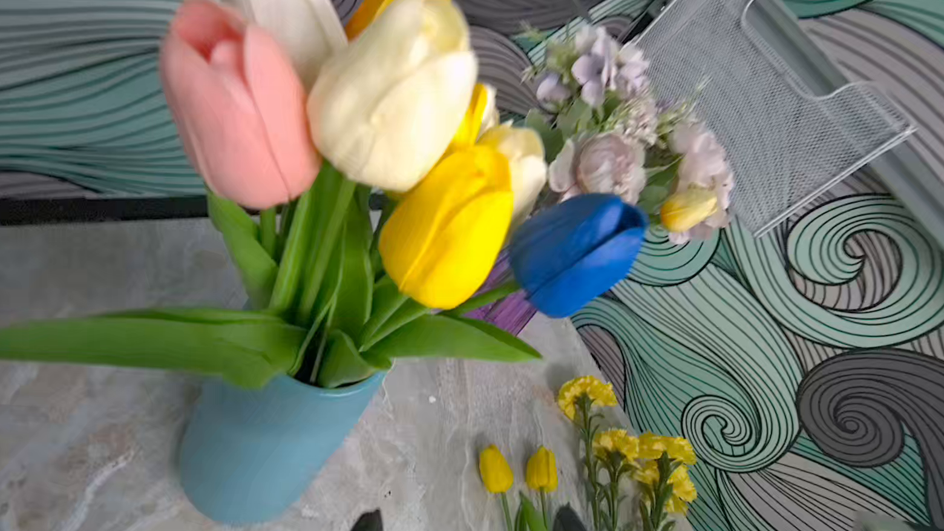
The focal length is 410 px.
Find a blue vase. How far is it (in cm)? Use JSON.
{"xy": [262, 438], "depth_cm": 20.4}
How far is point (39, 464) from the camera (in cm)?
27.2
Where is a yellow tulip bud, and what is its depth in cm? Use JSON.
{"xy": [496, 473], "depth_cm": 43.0}
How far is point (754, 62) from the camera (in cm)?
44.4
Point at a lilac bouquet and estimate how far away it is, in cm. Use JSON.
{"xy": [629, 145], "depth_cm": 27.1}
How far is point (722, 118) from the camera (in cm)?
46.7
